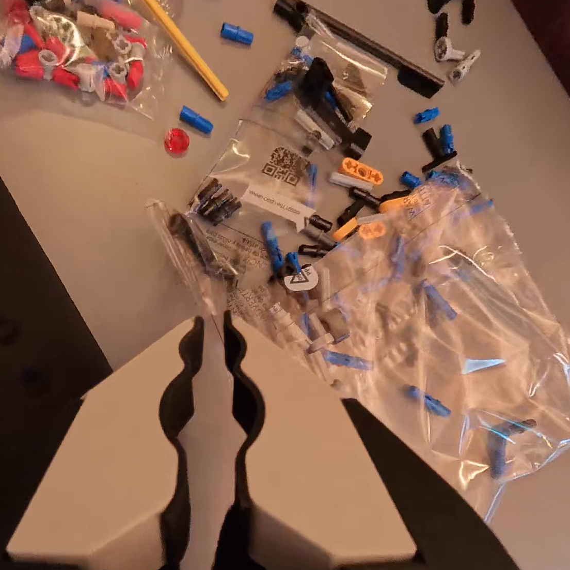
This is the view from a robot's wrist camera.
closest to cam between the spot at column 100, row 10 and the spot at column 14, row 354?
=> the spot at column 14, row 354
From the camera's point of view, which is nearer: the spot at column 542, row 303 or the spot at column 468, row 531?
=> the spot at column 468, row 531
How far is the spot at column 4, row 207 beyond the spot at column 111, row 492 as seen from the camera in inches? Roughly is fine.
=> 3 in
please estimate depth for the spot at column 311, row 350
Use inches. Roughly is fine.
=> 8 in
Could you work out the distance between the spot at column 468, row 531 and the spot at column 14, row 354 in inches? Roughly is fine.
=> 5 in
